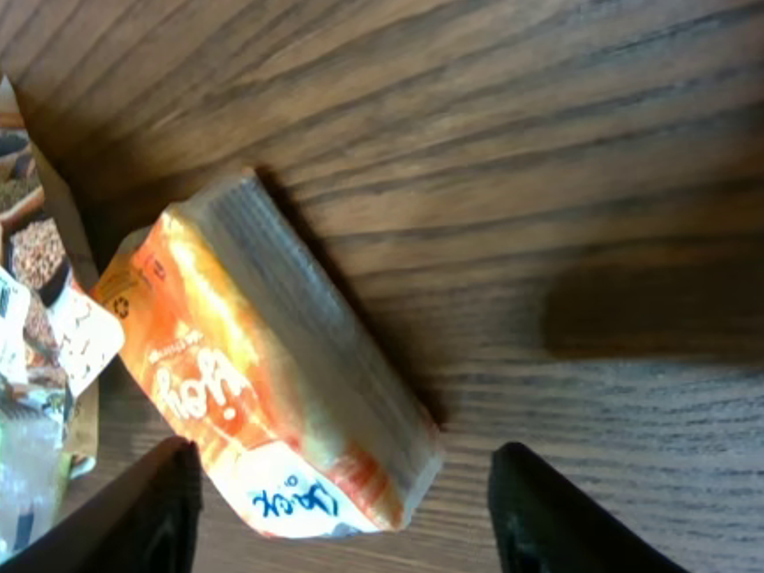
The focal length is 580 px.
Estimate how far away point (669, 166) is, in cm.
8.2
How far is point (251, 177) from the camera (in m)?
0.117
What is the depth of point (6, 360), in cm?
15.2
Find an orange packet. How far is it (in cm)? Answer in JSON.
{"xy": [254, 360], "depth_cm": 10.6}
